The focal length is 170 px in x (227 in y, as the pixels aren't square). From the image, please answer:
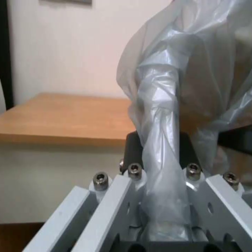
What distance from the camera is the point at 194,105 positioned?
0.343ft

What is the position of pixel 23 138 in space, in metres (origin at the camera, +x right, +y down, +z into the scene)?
(-0.186, 0.017, 0.324)

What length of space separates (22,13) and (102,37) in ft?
0.850

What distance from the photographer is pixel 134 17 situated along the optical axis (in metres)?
0.609

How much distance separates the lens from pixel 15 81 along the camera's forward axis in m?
0.626

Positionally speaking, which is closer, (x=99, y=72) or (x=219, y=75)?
(x=219, y=75)

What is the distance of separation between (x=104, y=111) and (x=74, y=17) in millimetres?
290

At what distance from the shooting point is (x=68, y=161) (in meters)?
0.354

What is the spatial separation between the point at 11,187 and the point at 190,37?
401mm

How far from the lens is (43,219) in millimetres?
381

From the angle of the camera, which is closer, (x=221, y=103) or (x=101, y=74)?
(x=221, y=103)

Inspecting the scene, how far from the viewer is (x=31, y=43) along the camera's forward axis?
0.604 meters

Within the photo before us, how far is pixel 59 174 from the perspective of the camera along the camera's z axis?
36.0 cm

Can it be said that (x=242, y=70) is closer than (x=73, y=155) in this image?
Yes

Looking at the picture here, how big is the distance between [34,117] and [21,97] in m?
0.294

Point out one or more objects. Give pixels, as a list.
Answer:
- bag [161, 139]

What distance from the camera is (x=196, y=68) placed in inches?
3.51

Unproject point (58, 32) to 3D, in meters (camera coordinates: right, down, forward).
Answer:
(-0.230, -0.239, 0.603)
